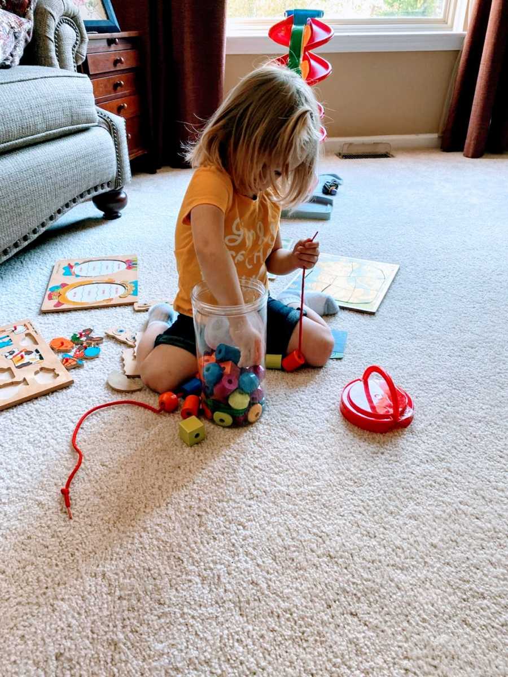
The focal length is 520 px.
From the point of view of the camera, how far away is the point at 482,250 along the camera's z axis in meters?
1.47

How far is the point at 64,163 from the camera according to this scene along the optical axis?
1.34 m

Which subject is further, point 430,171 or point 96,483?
point 430,171

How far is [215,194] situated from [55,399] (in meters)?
0.44

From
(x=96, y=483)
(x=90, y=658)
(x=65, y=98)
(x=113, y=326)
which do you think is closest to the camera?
(x=90, y=658)

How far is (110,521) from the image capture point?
0.66 m

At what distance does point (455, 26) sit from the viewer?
2.54 meters

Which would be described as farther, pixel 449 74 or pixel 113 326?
pixel 449 74

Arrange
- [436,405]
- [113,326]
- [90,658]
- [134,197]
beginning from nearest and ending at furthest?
[90,658], [436,405], [113,326], [134,197]

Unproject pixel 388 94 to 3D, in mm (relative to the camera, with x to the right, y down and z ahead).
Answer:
(666, -1212, 2574)

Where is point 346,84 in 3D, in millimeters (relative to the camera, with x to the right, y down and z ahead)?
(448, -1232, 2518)

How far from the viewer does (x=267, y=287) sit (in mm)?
978

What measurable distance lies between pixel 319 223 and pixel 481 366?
0.84m

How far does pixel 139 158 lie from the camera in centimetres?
227

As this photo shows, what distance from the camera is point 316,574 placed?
599mm

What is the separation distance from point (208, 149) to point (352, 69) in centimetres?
204

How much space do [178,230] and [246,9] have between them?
2062 mm

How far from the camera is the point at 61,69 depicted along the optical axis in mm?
1486

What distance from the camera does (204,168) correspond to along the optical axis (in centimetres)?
81

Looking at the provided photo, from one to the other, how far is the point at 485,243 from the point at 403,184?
659mm

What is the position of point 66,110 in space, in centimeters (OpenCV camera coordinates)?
(-49, -59, 135)

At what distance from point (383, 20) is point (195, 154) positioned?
2232mm
